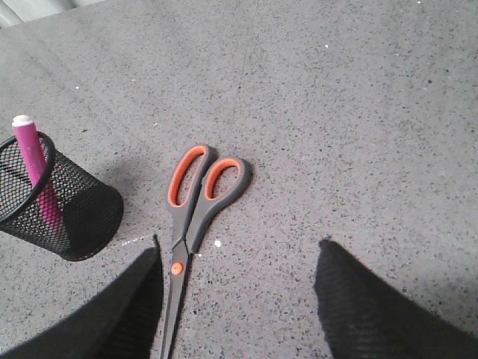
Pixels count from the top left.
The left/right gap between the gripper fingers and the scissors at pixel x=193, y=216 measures 4.1 centimeters left.
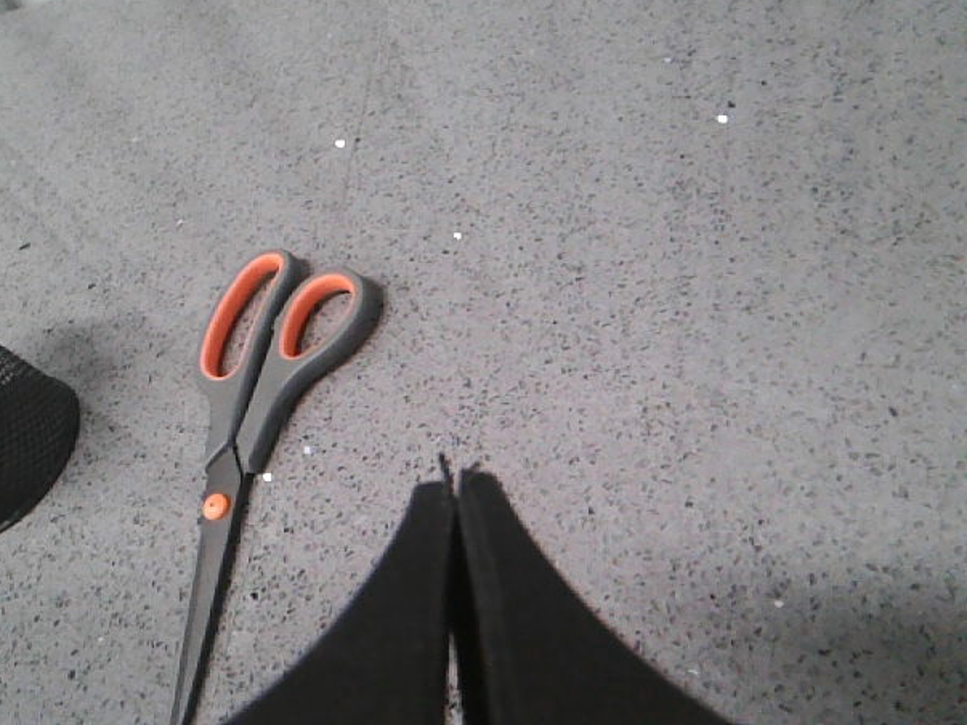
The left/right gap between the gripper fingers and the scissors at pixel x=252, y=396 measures 8.1 centimeters left.
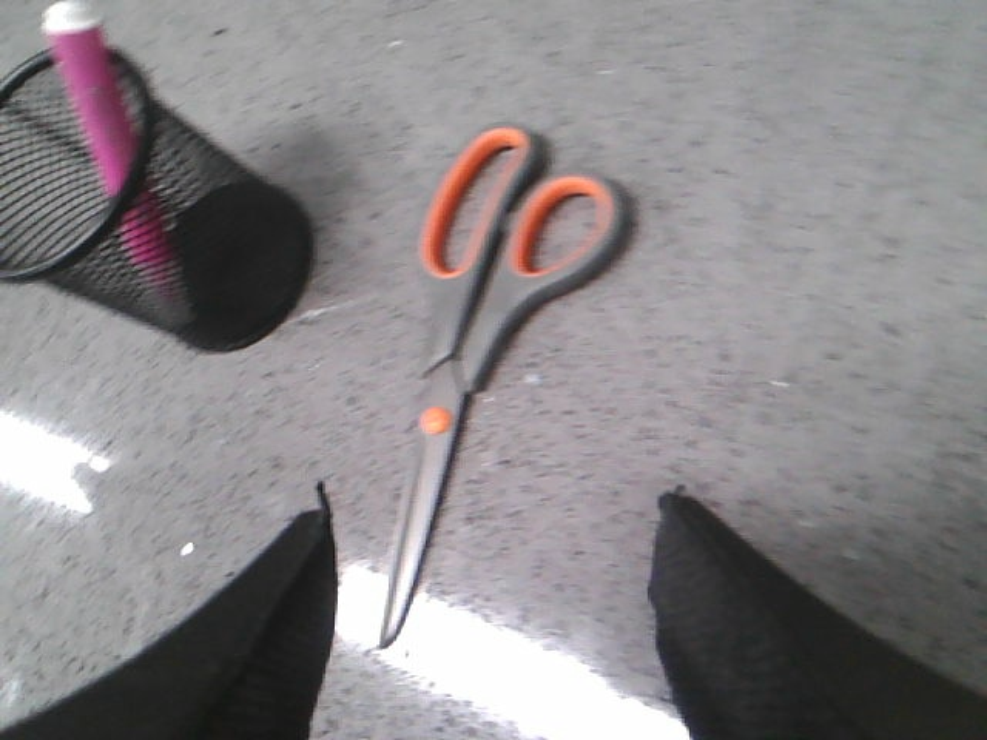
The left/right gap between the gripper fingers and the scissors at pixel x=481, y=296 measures 0.5 centimeters left.
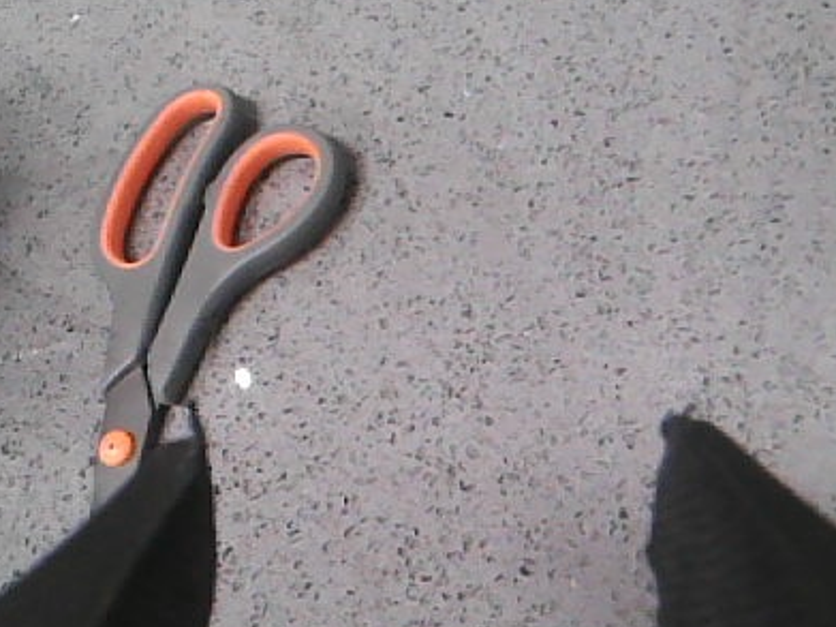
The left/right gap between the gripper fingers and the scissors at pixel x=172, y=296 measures 7.8 centimeters left.
